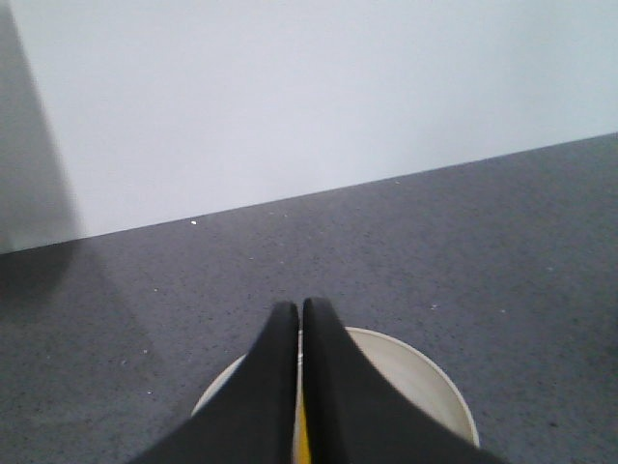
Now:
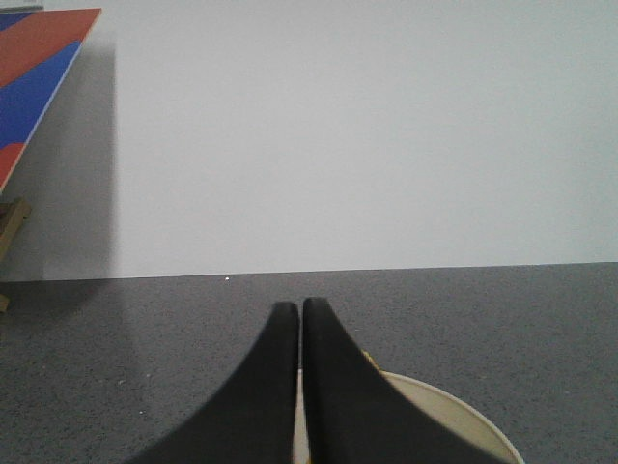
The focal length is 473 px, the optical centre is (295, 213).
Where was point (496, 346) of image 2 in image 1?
[447, 265]
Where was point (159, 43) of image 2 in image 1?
out of view
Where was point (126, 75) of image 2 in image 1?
[31, 34]
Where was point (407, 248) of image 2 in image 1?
[362, 161]
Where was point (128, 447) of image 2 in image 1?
[146, 429]
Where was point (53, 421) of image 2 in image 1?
[74, 415]
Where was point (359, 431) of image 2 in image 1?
on the gripper
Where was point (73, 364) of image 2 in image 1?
[74, 350]
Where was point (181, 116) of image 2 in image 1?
[106, 68]
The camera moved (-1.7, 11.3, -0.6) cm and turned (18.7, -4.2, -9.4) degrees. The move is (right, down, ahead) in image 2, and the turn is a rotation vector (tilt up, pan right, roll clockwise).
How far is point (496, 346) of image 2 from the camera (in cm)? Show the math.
In image 1: (447, 265)
Lens distortion: small
Without the rotation = (447, 265) rotated by (-18.7, 4.2, 9.4) degrees = (479, 469)
Parallax in y = 469 - 346 = 123 px
Pixels from centre = 469 - 213 = 256 px
Depth = (focal length * move down - pixels from centre * move ahead) / parallax = (473 * 11.3 - 256 * (-0.6)) / 123 = (5344.9 - (-153.6)) / 123 = 5498.5 / 123 = 44.7 cm
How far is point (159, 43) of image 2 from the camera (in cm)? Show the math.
In image 1: out of view, so can't triangulate
Estimated depth ≈ 57.9 cm
